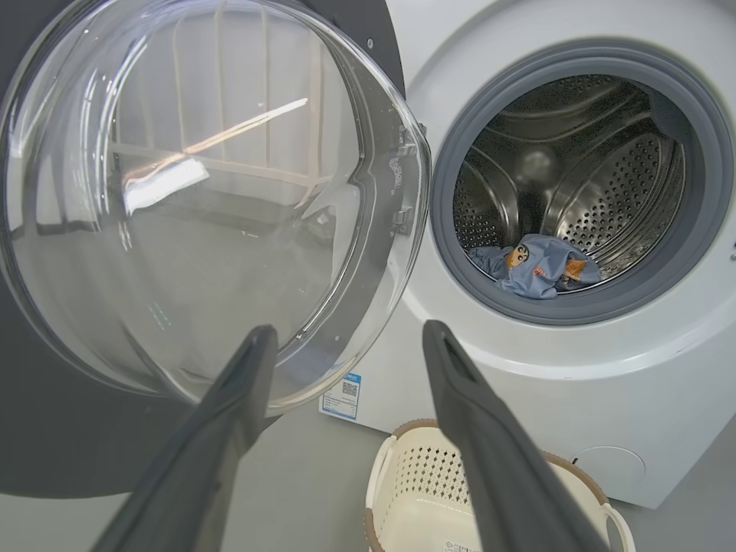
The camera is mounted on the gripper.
Compare the depth of the spot at pixel x=684, y=412 and the spot at pixel x=37, y=378. Which is farther? Answer in a sentence.
=> Looking at the spot at pixel x=684, y=412 and the spot at pixel x=37, y=378, the one further back is the spot at pixel x=684, y=412.
Find the depth of the spot at pixel x=648, y=382. Roughly is fine. Answer in a sentence.
=> The estimated depth of the spot at pixel x=648, y=382 from the camera is 501 millimetres.
Is the separation between the spot at pixel x=510, y=307 and the camera under 280 millimetres? Reply YES or NO.
=> NO
Range to the spot at pixel x=76, y=367? Roughly is fine. Answer in a sentence.
=> The distance between the lens and the spot at pixel x=76, y=367 is 192 millimetres.
depth check: the spot at pixel x=581, y=48 vs the spot at pixel x=637, y=435, which is farther
Answer in a sentence.
=> Between the spot at pixel x=581, y=48 and the spot at pixel x=637, y=435, the more distant from the lens is the spot at pixel x=637, y=435.
